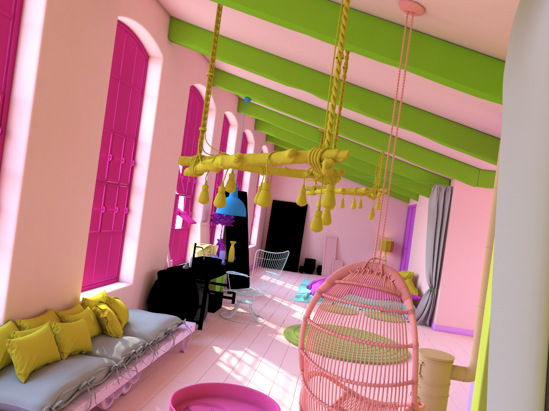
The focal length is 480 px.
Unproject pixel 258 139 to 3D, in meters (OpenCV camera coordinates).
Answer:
(-0.42, -1.92, 12.75)

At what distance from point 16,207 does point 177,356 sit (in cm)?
273

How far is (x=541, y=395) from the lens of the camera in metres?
1.33

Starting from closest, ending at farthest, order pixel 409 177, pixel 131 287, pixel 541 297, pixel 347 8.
pixel 541 297 → pixel 347 8 → pixel 131 287 → pixel 409 177

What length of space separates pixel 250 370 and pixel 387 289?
2960 mm

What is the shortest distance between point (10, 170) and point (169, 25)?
316 cm

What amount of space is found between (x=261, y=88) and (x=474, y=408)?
6.26 meters

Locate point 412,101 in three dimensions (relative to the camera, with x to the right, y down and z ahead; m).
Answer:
(1.58, -1.25, 5.43)

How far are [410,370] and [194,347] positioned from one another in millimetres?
2855

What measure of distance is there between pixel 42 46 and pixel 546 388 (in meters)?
3.92

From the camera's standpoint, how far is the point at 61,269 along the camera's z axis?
14.4 feet

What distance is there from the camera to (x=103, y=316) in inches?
171

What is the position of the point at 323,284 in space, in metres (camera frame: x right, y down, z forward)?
(0.33, 0.51, 3.26)

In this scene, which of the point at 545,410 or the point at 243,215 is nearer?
the point at 545,410

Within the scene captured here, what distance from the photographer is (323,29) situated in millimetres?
3714

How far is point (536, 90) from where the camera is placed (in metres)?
1.38

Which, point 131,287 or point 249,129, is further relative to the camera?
point 249,129

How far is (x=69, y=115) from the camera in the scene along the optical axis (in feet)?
13.7

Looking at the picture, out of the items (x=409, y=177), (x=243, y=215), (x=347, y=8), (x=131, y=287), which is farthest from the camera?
(x=409, y=177)

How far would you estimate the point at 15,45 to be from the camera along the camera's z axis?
3686 millimetres

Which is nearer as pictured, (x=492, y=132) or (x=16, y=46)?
(x=16, y=46)

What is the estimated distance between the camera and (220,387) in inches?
166

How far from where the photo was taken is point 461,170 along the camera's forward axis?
7.43m
